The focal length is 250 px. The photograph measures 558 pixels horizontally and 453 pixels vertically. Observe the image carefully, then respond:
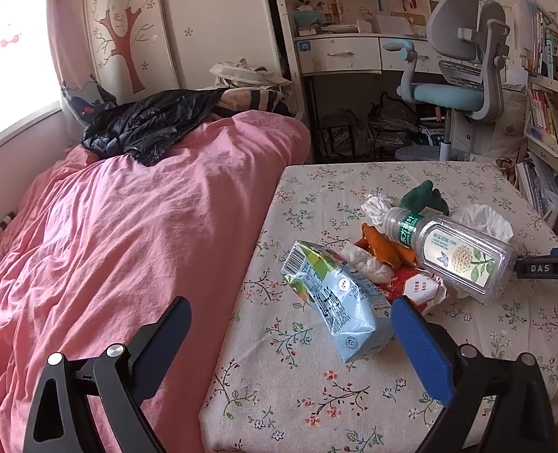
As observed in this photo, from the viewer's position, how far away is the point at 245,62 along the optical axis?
0.92m

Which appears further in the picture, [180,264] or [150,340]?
[180,264]

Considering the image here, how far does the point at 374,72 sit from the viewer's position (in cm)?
101.7

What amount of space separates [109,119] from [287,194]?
3.626 ft

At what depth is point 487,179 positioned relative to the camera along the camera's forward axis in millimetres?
370

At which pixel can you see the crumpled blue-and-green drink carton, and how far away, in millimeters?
(338, 306), 192 millimeters

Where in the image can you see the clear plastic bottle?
(459, 255)

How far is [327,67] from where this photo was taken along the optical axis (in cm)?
104.6

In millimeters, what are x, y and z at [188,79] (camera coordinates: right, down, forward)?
(-513, -818, 1142)

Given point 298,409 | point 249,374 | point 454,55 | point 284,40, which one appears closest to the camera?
point 298,409

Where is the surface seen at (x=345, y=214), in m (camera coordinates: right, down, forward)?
(0.101, -0.019, 0.371)

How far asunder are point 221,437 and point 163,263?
7.71 inches

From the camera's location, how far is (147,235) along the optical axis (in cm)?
29.9

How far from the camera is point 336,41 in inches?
37.48

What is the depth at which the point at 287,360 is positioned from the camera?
20.5 cm

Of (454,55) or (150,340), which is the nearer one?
(150,340)

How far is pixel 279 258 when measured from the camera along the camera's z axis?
0.32 m

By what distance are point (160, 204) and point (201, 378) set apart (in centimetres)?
27.4

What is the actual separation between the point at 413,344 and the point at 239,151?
0.52 metres

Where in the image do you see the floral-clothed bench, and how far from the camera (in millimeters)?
(332,402), 163 millimeters
